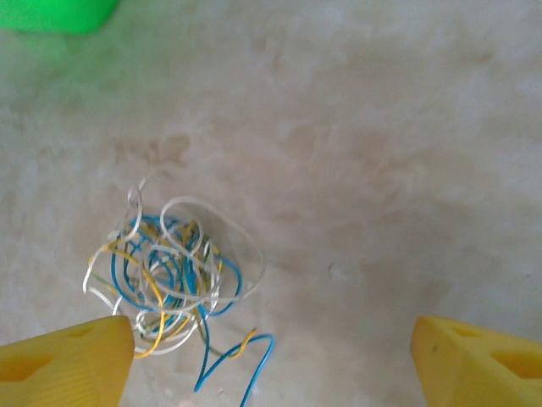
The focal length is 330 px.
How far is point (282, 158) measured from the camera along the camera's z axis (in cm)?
22.0

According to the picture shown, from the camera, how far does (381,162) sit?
0.196 meters

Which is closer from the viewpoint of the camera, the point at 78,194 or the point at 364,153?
the point at 364,153

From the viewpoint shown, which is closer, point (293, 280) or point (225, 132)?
point (293, 280)

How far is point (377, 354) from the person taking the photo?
0.166 metres

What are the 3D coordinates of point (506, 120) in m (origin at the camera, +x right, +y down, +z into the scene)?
(0.128, -0.047, 0.179)

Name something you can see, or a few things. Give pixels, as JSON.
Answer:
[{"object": "cables", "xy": [165, 280]}]

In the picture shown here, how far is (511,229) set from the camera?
0.163 m

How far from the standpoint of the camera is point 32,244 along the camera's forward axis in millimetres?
280

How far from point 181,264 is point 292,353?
8.0 cm

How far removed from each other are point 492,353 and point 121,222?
24.4 centimetres

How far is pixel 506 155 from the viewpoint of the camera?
0.174 metres

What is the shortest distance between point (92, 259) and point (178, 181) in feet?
0.279

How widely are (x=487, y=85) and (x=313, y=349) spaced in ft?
0.582

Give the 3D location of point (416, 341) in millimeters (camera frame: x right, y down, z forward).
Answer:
(40, 37, 91)

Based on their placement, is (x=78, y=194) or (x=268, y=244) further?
(x=78, y=194)

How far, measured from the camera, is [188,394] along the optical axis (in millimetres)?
193

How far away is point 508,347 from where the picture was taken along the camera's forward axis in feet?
0.235
